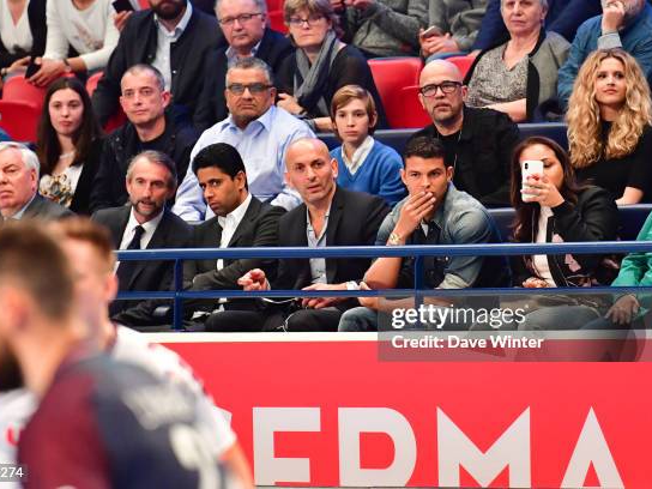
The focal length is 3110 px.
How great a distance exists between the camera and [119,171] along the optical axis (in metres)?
19.5

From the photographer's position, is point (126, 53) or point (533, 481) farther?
point (126, 53)

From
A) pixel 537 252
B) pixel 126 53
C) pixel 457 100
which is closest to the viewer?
pixel 537 252

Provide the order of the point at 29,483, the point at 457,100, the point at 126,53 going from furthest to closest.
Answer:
the point at 126,53 > the point at 457,100 > the point at 29,483

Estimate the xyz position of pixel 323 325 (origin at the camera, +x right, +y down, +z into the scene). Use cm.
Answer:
(-2, 41, 1591)

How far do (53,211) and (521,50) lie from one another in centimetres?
318

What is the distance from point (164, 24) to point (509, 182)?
4499 mm

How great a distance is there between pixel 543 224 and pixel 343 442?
1.52 meters

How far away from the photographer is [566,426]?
15.3 metres

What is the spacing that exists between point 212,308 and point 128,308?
0.52 meters

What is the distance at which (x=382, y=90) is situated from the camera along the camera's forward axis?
2117cm

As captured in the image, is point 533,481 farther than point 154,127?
No

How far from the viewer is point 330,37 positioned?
19.6 meters

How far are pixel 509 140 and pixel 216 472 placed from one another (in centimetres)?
1085

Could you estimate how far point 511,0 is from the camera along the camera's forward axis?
62.1 ft

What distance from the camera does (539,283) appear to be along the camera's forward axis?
51.6 feet

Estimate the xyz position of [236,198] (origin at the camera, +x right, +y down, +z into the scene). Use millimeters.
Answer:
(-496, -257, 17279)

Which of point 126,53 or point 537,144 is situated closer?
point 537,144

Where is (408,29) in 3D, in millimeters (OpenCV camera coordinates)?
(584, -1529, 22097)

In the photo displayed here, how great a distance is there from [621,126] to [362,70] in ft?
8.54

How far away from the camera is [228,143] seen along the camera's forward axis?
18685mm

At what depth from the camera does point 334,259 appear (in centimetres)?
1644

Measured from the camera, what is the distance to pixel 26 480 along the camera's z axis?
707 centimetres
